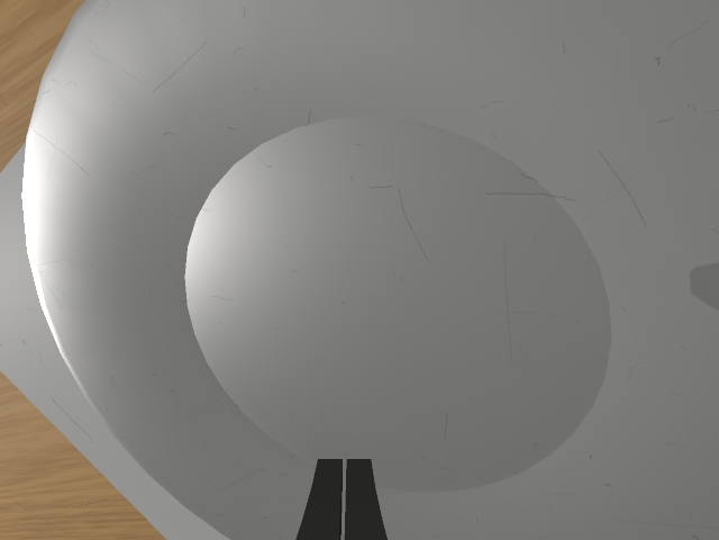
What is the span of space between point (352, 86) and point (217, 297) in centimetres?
9.4

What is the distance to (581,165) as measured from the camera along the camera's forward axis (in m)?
0.12

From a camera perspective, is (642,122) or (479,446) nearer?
(642,122)

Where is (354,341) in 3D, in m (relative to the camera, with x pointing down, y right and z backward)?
(0.026, -0.002, -0.173)

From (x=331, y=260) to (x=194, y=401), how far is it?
0.10 metres

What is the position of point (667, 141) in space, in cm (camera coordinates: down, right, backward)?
(-3.0, 7.2, -11.2)

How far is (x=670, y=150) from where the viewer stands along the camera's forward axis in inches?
4.46

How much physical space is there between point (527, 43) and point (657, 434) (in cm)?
12.3

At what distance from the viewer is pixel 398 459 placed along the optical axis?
0.631 feet

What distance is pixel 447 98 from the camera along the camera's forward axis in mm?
127

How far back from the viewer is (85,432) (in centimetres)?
25.1

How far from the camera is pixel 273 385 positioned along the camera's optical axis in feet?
0.64

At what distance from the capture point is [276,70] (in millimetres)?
133

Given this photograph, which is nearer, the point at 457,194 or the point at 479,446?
the point at 457,194

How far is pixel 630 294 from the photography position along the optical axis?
0.449 ft

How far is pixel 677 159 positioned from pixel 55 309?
211 millimetres

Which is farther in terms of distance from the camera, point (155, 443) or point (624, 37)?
point (155, 443)
